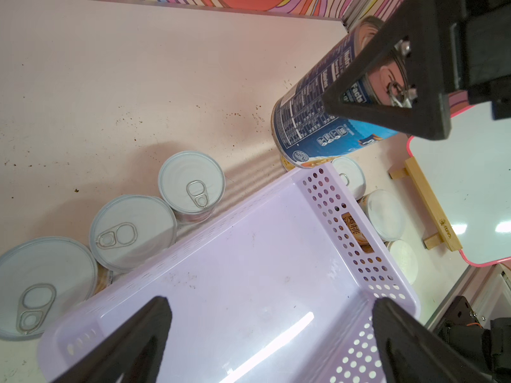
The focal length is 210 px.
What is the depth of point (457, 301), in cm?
44.3
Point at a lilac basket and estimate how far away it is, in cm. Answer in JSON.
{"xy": [270, 283], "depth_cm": 31.0}
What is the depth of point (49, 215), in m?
0.238
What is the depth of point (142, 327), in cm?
7.8
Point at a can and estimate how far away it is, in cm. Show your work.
Position in the image: (191, 176)
Opposite edges: (172, 155), (211, 211)
Span in the image = sqrt((211 - 172)^2 + (211 - 155)^2) = 68 px
True span ≈ 7.8 cm
Distance from the camera = focal length * true span / span in the image = 210 * 7.8 / 68 = 24.1 cm
